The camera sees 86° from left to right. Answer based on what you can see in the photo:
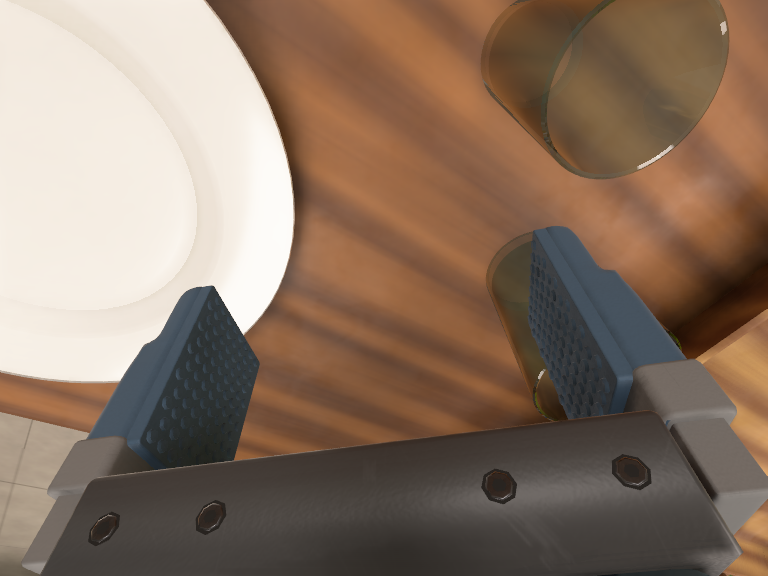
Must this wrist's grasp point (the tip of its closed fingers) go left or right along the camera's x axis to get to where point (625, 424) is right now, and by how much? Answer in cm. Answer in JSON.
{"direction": "right", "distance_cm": 3.7}

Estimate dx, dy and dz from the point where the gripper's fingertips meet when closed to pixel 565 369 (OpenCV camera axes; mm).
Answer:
(47, 15, -29)

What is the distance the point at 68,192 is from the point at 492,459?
0.257 m

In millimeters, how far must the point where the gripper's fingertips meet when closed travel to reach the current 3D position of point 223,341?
49

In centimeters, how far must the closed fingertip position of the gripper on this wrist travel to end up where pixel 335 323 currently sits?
17.2

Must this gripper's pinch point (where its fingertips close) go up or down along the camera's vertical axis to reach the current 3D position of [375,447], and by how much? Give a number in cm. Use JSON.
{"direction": "down", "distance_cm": 2.0}

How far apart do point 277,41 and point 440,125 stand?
0.090 m

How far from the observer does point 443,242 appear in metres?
0.266

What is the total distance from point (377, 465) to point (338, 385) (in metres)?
0.282

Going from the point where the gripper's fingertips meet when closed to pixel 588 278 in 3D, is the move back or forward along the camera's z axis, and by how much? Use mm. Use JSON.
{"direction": "back", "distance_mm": 37}

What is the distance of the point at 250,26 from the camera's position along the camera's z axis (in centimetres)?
18.8

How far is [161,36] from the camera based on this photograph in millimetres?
174

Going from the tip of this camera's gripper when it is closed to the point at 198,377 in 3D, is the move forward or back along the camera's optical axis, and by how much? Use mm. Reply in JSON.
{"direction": "back", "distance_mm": 24}

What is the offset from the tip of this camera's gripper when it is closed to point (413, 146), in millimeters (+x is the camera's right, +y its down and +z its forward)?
(18, -84, 96)

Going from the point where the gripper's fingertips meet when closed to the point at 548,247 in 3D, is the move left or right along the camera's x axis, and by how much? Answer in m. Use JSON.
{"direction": "right", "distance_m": 0.045}

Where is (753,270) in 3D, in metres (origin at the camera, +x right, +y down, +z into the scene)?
(0.276, -0.013, 0.305)

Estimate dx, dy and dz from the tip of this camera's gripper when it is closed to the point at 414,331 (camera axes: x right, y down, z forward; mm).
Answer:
(25, 28, 179)

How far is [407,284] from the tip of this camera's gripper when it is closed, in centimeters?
15.3

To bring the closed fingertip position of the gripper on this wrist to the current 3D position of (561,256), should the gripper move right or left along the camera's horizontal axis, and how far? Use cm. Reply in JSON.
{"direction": "right", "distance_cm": 4.6}

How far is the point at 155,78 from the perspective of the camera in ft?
0.606
